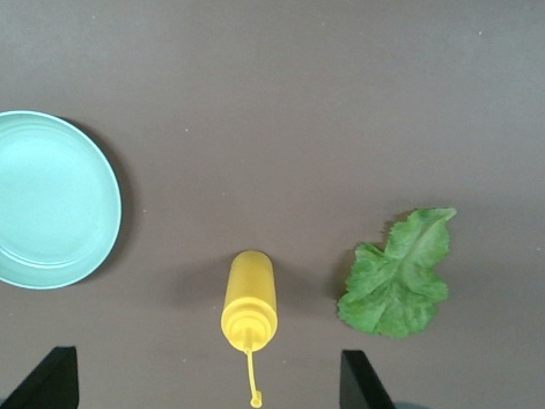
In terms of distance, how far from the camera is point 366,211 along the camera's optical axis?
501 mm

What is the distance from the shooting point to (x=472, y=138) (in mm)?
485

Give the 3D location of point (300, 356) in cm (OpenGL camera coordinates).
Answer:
(3.3, -18.1, -54.1)

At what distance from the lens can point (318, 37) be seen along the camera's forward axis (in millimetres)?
458

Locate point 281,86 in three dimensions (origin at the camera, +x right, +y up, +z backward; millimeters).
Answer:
(9, 124, -468)

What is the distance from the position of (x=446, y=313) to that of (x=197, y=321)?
28.9 centimetres

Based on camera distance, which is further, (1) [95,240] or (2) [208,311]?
(2) [208,311]

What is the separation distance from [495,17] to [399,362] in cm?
39.1

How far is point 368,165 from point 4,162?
40.0 centimetres

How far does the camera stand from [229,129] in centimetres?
47.7

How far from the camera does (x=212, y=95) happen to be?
0.469 m

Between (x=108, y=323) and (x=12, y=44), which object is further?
(x=108, y=323)

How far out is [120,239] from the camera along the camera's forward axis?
0.502 meters

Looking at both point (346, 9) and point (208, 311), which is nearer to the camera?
point (346, 9)

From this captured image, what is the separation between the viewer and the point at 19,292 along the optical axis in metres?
0.516

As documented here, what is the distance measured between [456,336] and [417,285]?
0.096 metres

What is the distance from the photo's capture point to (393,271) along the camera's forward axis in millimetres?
502

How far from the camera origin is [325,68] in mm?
465

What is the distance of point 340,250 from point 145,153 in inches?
9.55

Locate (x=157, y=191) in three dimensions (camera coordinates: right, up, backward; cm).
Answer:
(-12.7, 1.4, -49.0)

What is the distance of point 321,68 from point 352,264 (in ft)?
0.715
